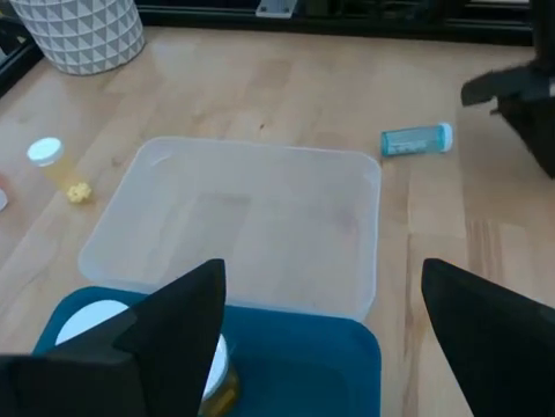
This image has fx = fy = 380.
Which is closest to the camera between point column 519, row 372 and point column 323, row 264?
point column 519, row 372
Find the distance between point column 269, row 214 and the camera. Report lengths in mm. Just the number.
327
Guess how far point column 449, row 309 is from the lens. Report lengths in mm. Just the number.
90
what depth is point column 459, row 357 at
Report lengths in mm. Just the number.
86
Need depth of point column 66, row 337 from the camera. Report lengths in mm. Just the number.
205
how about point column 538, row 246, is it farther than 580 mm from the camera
No
